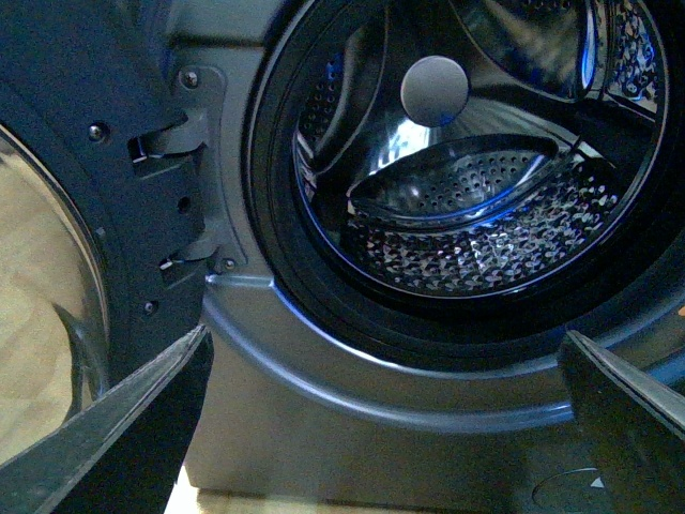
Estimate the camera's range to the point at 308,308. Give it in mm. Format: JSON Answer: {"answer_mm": 399}
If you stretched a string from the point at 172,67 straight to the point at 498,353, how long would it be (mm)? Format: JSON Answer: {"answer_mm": 385}
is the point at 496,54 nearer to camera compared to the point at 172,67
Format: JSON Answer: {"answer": false}
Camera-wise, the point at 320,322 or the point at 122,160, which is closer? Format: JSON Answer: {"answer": "point at 122,160"}
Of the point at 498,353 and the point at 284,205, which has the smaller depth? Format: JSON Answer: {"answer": "point at 284,205"}
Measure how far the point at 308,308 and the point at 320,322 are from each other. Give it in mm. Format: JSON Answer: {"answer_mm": 27}
